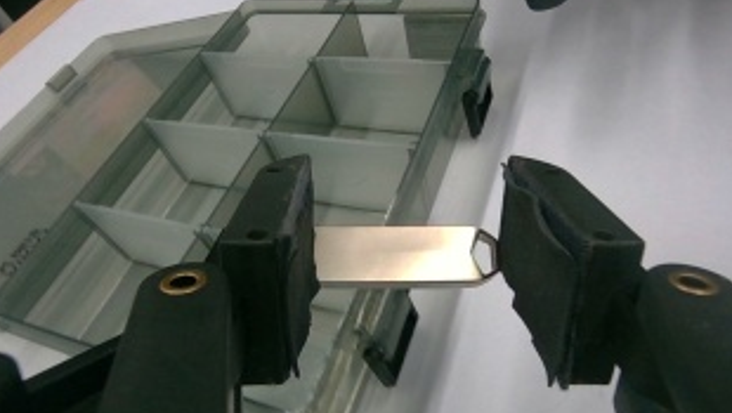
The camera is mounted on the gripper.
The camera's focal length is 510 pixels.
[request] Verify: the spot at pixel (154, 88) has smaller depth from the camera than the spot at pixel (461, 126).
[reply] No
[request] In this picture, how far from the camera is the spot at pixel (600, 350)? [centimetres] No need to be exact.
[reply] 8
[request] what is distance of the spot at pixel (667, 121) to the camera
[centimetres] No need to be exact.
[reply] 22
